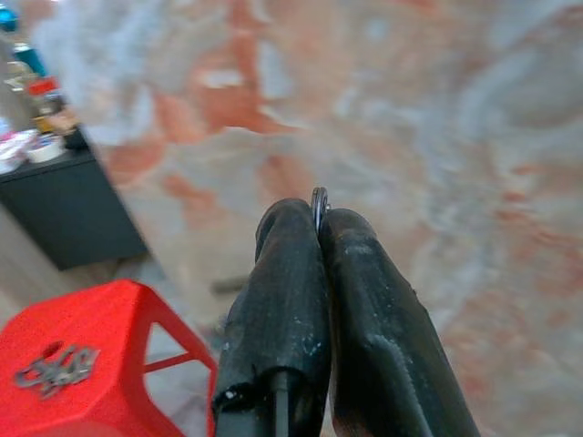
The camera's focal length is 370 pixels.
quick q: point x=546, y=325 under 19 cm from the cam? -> No.
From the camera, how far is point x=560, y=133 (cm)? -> 25.3 cm.
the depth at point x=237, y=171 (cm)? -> 25.8 cm.
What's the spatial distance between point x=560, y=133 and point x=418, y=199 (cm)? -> 10.4 cm.
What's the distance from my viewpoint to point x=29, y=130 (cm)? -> 115.5 cm.
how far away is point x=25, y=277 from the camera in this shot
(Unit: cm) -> 102.1 cm.
